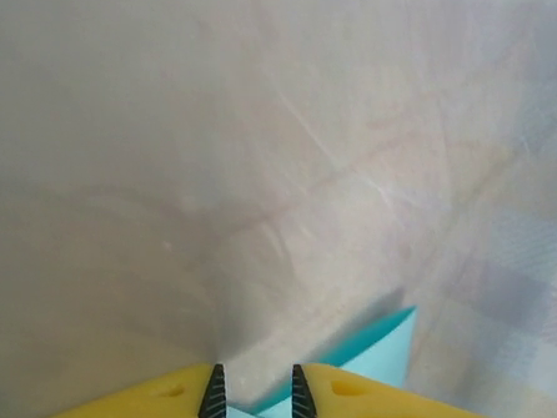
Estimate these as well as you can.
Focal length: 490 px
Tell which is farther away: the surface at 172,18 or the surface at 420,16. surface at 420,16
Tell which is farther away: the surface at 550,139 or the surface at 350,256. surface at 550,139
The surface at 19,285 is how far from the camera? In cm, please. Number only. 6
